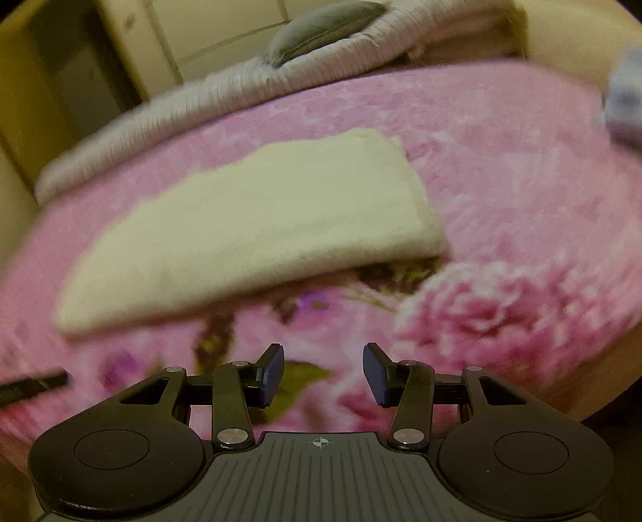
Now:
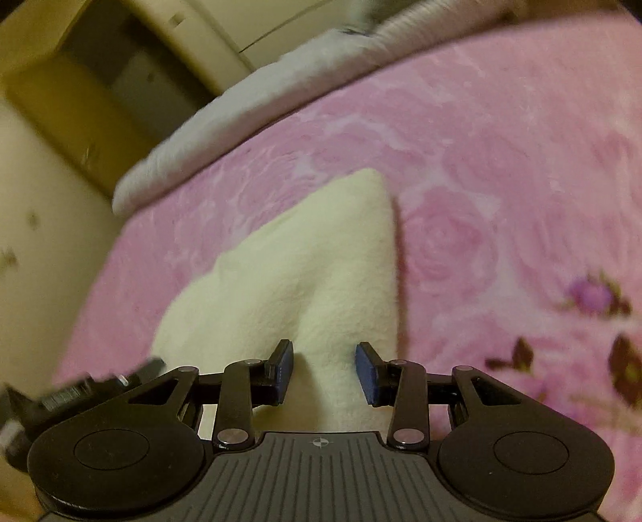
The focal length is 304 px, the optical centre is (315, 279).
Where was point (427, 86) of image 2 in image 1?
[303, 114]
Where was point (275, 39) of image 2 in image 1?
[210, 56]
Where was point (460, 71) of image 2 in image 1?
[335, 104]
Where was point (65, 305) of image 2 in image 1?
out of view
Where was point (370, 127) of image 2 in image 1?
[248, 143]
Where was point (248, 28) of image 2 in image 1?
[189, 42]
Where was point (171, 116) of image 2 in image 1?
[101, 116]
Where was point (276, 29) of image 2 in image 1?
[213, 47]
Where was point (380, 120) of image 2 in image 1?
[257, 139]
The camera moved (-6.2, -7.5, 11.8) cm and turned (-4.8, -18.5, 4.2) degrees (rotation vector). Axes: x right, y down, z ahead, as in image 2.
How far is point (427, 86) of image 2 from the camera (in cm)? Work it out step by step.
Same point in image 1: (303, 114)
Lens distortion: too large to triangulate
Estimated depth ≈ 41.6 cm
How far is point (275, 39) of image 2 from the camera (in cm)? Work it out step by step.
Same point in image 1: (210, 56)
Lens distortion: too large to triangulate
Estimated depth ≈ 143.6 cm
